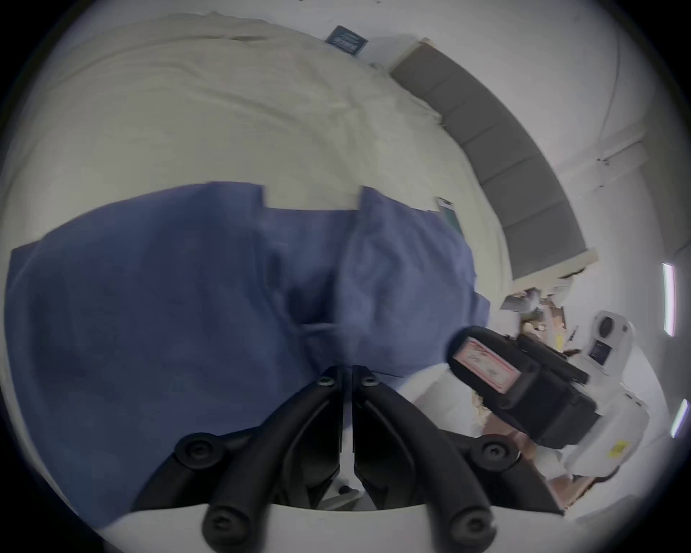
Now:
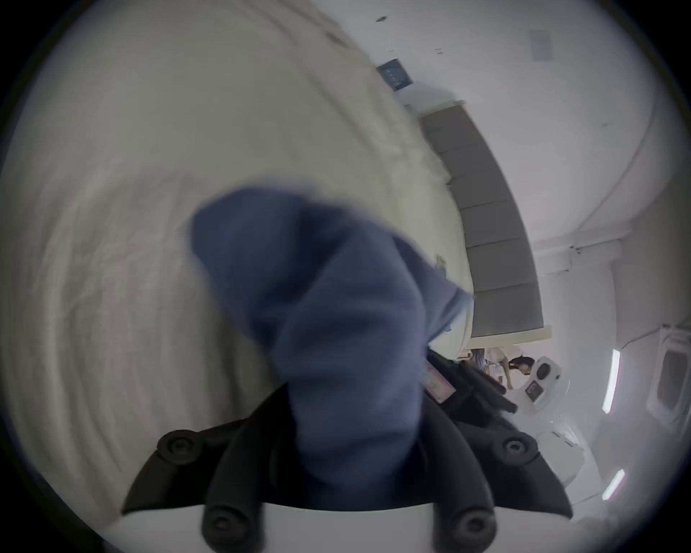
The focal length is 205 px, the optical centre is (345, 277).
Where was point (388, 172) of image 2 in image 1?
[322, 128]
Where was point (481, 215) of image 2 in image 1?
[485, 144]
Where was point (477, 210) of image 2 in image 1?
[480, 141]
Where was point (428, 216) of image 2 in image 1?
[406, 157]
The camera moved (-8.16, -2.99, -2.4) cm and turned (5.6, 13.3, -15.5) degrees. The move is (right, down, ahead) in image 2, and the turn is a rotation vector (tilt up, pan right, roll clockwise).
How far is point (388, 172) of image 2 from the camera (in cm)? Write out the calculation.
In image 1: (322, 128)
Lens distortion: too large to triangulate
Depth by eye ≈ 23.0 cm
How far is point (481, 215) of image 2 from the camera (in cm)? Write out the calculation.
In image 1: (485, 144)
Lens distortion: too large to triangulate
Depth by eye ≈ 64.4 cm
